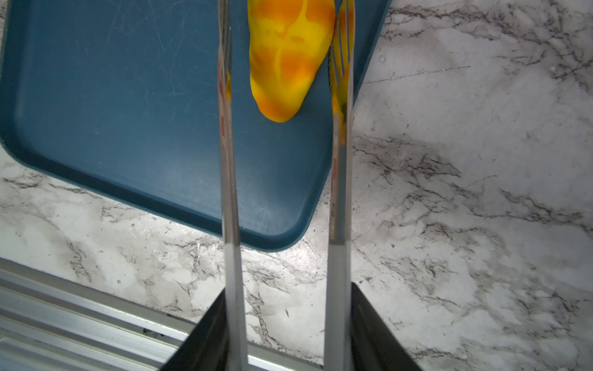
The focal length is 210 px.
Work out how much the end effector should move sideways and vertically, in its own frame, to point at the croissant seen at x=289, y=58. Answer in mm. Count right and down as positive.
(-1, -94)

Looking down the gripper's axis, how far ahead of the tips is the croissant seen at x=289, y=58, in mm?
96

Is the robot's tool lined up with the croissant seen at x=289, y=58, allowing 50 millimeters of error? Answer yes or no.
no

